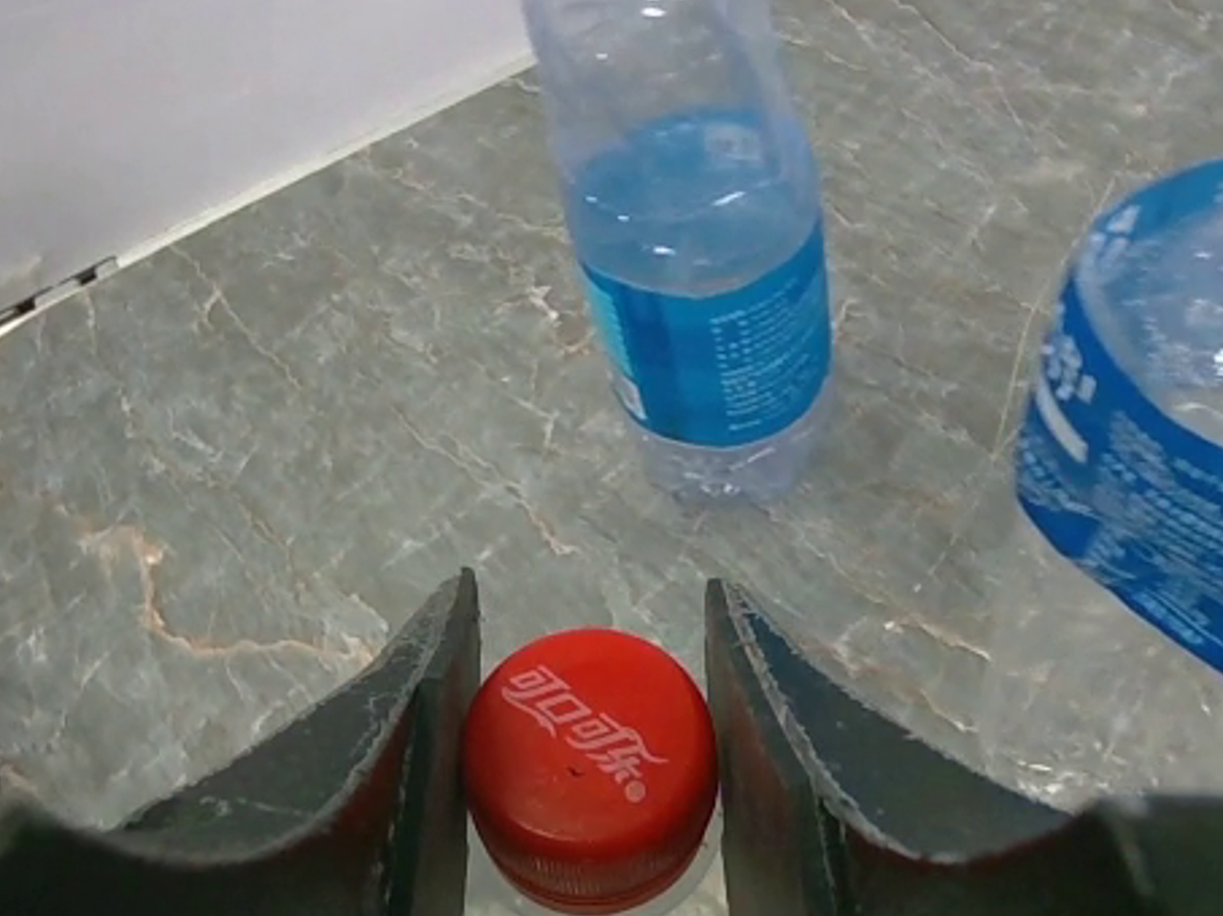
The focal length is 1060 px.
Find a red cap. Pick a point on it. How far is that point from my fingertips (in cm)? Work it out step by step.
Where the fingertips would meet: pixel (600, 612), depth ≈ 14.9 cm
Red cap: pixel (592, 779), depth ≈ 11.4 cm
Ahead = object depth - fingertip depth = 11.4 - 14.9 = -3.5 cm
Right of the fingertips ≈ 0.0 cm
Down from the fingertips ≈ 1.3 cm
Total distance = √(ahead² + right² + down²) = √((-3.5)² + 0.0² + 1.3²) = 3.7 cm
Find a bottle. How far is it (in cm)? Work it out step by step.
Pixel: (681, 144)
Edge pixels: (559, 175), (800, 127)
Span in pixels = √((800 - 559)² + (175 - 127)²) = 246 px
Real span ≈ 5.3 cm
Distance from the camera = focal length × real span / span in pixels = 1060 × 5.3 / 246 = 22.8 cm
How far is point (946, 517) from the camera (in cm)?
31.5
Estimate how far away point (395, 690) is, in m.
0.104
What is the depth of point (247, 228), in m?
0.445
